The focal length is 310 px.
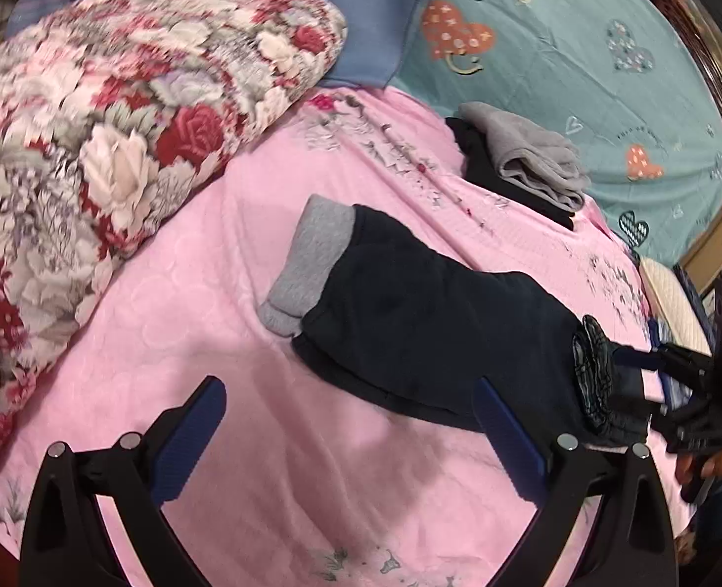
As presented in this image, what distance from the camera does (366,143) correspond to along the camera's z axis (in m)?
0.395

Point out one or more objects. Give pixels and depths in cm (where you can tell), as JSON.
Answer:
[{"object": "large floral quilt roll", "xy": [100, 150]}, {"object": "plaid-lined waistband", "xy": [592, 372], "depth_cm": 25.0}, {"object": "pink bed sheet", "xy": [274, 496], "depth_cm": 12.7}, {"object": "teal heart-print cover", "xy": [569, 51]}]

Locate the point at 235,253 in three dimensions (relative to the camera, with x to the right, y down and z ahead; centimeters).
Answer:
(-9.1, -2.9, 20.8)

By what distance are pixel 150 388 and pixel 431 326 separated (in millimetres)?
188

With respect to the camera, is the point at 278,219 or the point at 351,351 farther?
the point at 278,219

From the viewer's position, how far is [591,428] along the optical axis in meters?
0.221

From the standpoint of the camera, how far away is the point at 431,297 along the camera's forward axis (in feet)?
0.734

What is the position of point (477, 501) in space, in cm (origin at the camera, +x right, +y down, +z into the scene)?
(7.9, 13.7, 15.7)

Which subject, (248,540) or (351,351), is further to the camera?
(351,351)

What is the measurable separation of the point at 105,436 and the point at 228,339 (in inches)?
4.03

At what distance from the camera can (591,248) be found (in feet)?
1.722

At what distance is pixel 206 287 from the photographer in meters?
0.199

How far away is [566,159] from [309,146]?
1.557 ft

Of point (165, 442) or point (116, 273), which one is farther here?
point (116, 273)

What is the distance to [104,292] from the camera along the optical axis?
0.156 m

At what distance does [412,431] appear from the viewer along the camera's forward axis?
0.181 meters

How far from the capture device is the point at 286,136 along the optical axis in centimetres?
34.4

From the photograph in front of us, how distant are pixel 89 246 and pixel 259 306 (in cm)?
12.4
